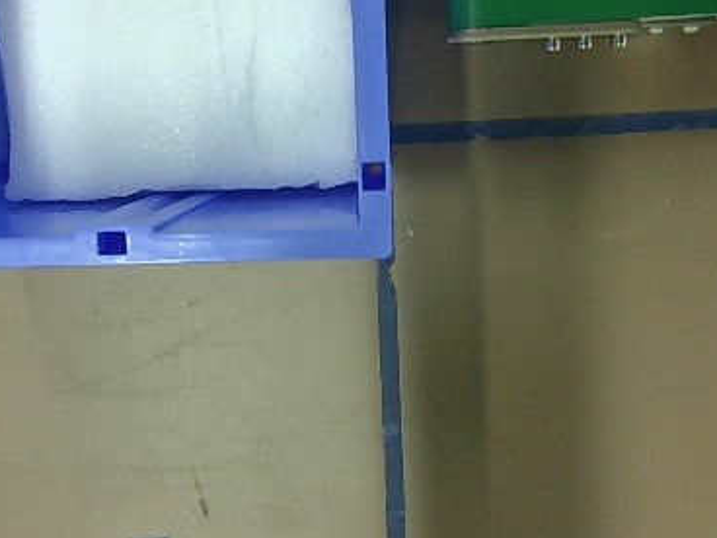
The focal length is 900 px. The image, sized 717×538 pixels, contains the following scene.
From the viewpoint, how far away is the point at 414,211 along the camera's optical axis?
464 millimetres

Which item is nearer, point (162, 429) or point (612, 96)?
point (612, 96)

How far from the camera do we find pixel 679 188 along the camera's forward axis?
46.0cm

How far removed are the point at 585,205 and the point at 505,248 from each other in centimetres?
4.6

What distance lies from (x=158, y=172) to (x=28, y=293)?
4.23 inches

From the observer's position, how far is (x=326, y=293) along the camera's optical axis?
1.547 ft

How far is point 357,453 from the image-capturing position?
0.486 meters

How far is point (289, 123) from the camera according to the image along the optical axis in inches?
16.66

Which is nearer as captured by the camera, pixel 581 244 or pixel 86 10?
pixel 86 10

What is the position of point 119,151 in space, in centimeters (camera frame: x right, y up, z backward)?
(-11.3, 5.6, -42.6)

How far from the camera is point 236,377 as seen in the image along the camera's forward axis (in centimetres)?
48.0

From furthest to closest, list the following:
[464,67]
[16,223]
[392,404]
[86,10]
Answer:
[392,404] > [464,67] > [86,10] > [16,223]

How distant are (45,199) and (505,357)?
243mm

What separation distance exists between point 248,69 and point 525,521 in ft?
0.913

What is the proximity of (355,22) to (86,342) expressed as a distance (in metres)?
0.250

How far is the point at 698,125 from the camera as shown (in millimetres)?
455

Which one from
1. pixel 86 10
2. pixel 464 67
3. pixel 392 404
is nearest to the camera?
pixel 86 10

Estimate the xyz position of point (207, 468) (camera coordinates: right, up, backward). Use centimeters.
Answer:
(-8.1, -10.6, -48.8)

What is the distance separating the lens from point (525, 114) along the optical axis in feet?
1.491

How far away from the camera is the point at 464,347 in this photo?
47.5 cm

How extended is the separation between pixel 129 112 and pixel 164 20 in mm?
46

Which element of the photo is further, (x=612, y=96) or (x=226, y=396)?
(x=226, y=396)

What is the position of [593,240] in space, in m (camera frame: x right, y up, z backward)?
(0.121, 0.015, -0.465)
